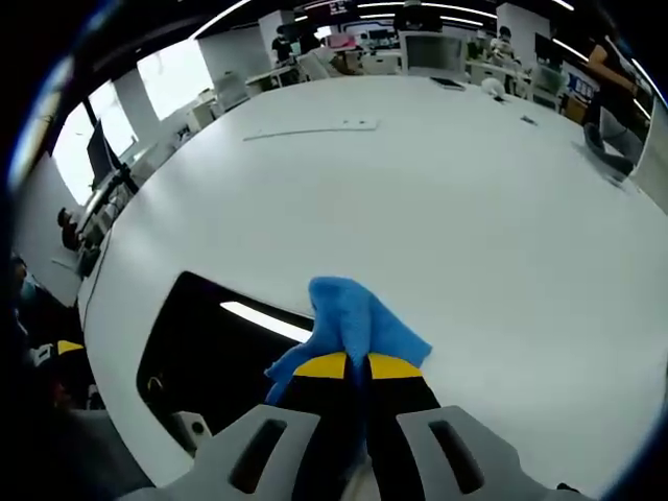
[request] What distance is the crumpled blue cleaning cloth located at (x=350, y=323) from the camera at, in centimetres?
[reply] 11.7
[request] How much distance separates the camera from the point at (x=267, y=240), in centimetres?
[reply] 20.5
[request] what depth is the point at (x=395, y=275) at
In centimetres, please.
[reply] 16.3
[request] the point at (x=437, y=205) vs the point at (x=169, y=153), which is further away
[reply] point at (x=169, y=153)
[request] distance from camera to the point at (x=491, y=365), in centimetres?
[reply] 11.1
